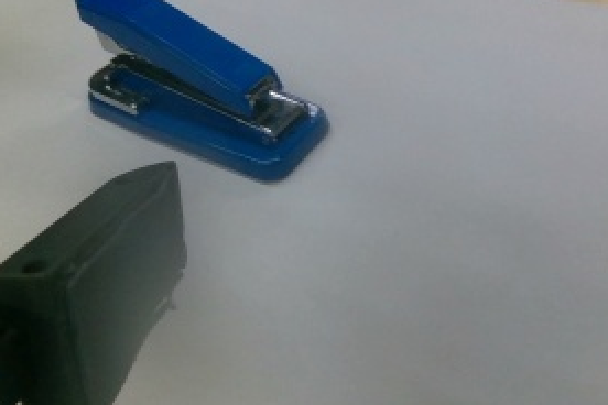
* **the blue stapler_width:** 6.0 cm
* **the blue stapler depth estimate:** 23.3 cm
